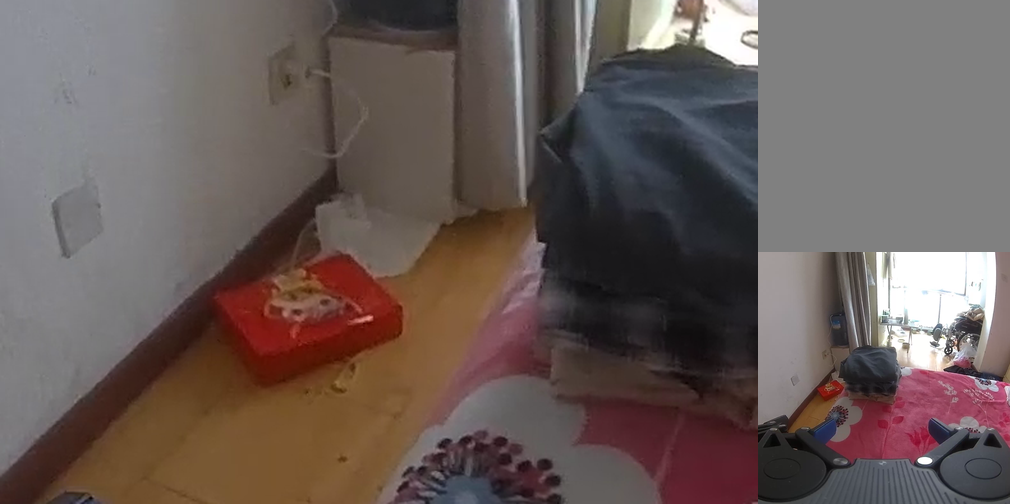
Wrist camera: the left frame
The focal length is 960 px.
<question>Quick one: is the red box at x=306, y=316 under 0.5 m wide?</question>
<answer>yes</answer>
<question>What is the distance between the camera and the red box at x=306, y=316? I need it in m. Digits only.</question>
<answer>1.48</answer>
